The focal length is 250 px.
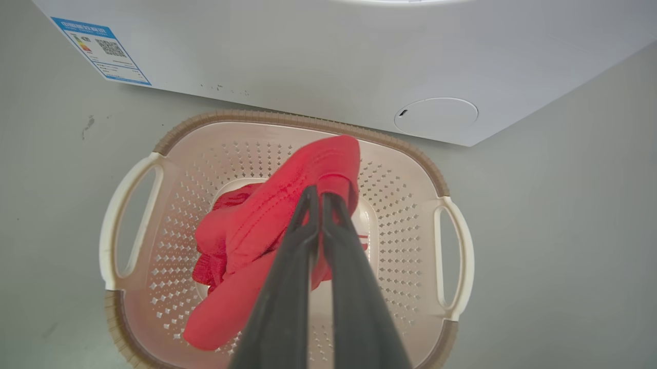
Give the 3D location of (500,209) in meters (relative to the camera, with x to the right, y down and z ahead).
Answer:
(0.315, 0.057, 0.454)

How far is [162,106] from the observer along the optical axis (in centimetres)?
40.9

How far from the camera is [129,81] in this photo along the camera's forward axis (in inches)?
15.21

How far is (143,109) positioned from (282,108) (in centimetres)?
22.6

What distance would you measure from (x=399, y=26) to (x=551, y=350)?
0.54 meters

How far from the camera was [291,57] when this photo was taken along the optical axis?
0.969 feet

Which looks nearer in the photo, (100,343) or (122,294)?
(122,294)

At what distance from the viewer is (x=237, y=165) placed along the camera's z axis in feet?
1.11

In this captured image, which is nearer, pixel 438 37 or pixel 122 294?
pixel 122 294

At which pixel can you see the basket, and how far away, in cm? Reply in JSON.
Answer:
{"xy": [287, 117], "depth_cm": 26.8}

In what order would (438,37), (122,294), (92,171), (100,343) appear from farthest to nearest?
(92,171)
(100,343)
(438,37)
(122,294)

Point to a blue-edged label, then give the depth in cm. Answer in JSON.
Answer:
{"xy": [100, 50], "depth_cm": 32.3}

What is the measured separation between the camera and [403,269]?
31.6 cm

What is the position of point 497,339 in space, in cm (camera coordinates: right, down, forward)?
(26.6, 25.2, 38.3)

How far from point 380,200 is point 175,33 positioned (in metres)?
0.33

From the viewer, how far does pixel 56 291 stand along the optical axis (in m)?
0.31

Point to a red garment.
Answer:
[256, 225]

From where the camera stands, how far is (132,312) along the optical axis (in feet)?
0.67

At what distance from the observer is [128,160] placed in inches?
14.80

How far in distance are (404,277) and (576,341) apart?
0.37 metres
